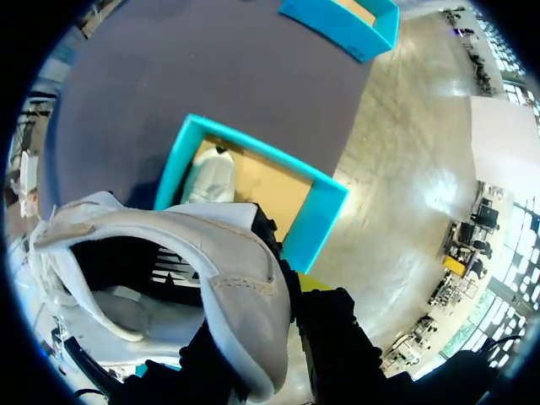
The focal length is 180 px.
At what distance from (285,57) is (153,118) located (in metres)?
0.339

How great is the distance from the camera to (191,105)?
0.299m

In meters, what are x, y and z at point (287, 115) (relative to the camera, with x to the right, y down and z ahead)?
(0.012, -0.212, 0.370)

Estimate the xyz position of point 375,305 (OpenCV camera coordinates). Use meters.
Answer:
(1.569, 1.647, 2.375)

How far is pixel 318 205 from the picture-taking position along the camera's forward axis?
0.381 meters

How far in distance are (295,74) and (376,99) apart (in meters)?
1.450

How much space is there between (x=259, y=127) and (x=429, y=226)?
3.289 meters

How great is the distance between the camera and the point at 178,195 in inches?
12.70

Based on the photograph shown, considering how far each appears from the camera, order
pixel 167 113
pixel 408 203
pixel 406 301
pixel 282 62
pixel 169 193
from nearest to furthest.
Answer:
1. pixel 169 193
2. pixel 167 113
3. pixel 282 62
4. pixel 408 203
5. pixel 406 301

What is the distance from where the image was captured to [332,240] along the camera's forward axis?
5.178 feet

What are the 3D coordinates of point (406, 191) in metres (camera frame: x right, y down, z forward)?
(1.489, -0.197, 1.752)

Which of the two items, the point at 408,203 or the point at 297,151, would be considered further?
the point at 408,203

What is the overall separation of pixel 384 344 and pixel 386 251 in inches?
197.29

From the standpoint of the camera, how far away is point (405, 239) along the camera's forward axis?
6.728ft

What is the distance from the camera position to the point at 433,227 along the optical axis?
236.8cm

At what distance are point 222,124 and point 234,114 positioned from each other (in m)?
0.034

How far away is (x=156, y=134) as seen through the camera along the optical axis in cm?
29.1

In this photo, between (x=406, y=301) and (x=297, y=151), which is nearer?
(x=297, y=151)

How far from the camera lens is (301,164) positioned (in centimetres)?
26.9

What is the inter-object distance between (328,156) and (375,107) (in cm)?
139.1

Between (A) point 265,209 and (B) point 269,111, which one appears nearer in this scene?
(B) point 269,111

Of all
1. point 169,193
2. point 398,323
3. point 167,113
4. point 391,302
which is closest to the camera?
point 169,193

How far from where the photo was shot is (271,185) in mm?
403
